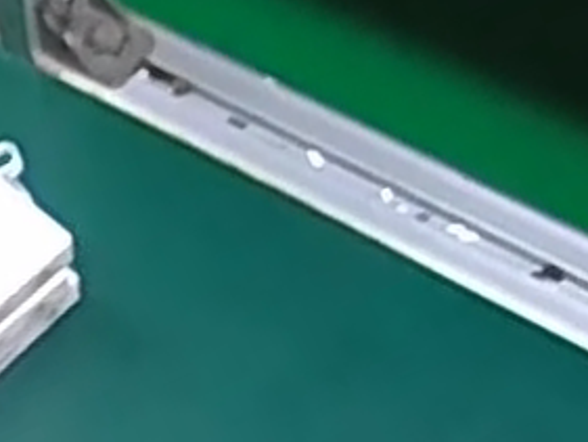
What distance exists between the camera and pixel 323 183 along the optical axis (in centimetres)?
54.6

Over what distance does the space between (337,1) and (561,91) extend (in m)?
0.098

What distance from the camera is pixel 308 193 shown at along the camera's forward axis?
54.1 cm

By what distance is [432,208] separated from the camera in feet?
1.779

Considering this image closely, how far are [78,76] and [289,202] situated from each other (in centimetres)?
9.2

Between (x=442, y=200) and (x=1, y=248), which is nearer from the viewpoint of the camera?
(x=1, y=248)

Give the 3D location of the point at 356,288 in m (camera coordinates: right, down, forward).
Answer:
(0.021, 0.023, 0.526)

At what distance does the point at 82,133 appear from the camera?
0.551 metres

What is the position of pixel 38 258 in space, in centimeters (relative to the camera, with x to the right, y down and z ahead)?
(-7.9, 1.2, 46.5)

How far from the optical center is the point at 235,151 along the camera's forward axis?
549mm

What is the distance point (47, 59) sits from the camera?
21.94 inches

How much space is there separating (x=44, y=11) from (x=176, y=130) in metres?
0.065

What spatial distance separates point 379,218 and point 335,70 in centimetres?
8.1

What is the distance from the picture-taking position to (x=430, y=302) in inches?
20.56

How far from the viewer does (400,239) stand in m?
0.532

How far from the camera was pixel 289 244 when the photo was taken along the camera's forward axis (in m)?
0.532

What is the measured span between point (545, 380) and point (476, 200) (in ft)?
0.224

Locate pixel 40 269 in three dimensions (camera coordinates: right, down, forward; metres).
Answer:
(-0.078, 0.015, 0.465)

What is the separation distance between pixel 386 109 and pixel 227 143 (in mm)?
69
